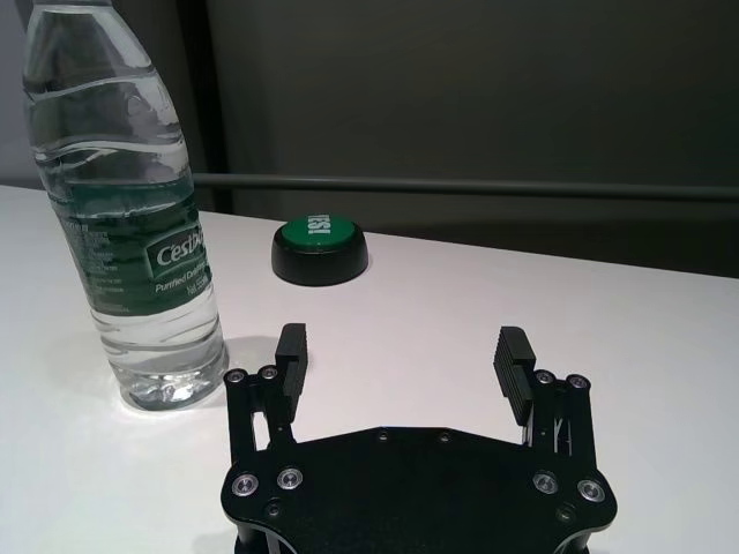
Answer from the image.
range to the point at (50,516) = 0.206 meters.
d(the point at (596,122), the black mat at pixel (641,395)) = Not in frame.
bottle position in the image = (133,221)
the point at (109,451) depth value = 0.236 meters.
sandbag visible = No.
